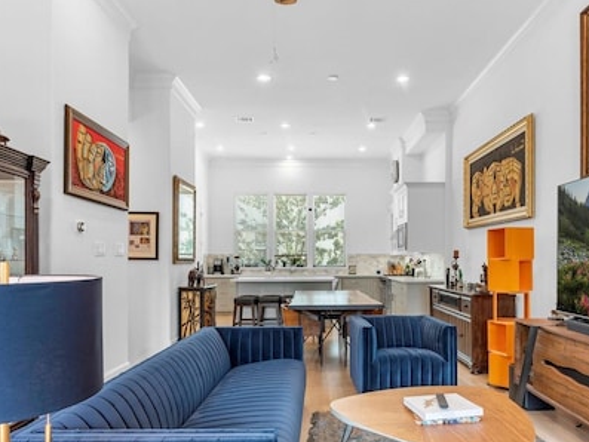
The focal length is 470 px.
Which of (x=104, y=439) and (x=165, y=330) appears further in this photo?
(x=165, y=330)

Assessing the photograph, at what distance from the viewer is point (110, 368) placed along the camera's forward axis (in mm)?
4204

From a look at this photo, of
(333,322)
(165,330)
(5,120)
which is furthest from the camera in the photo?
(333,322)

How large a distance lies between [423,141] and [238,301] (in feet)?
13.0

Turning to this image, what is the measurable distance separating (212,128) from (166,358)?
621 centimetres

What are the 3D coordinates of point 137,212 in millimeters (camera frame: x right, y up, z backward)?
(-1891, 79, -5878)

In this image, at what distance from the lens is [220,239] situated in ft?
33.6

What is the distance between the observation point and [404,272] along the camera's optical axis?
9.00m

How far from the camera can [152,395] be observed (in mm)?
2096

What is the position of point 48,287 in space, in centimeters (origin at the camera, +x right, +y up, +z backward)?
(-44, -12, -87)

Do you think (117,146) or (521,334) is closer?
(521,334)

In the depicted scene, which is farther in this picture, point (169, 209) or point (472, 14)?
point (169, 209)

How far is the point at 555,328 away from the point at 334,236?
708 cm

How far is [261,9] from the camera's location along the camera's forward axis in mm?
4409

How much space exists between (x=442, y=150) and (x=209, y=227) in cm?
520

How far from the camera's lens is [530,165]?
4.31 metres

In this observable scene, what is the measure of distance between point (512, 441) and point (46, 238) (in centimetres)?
320

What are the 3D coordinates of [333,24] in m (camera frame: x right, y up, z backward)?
(0.38, 1.85, -4.61)

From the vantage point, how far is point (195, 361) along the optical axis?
8.94 ft

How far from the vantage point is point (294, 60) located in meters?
5.45

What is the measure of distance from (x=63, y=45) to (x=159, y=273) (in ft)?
9.50

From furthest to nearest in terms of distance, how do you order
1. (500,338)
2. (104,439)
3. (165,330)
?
(165,330) > (500,338) > (104,439)

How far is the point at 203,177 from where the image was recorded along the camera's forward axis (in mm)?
9923
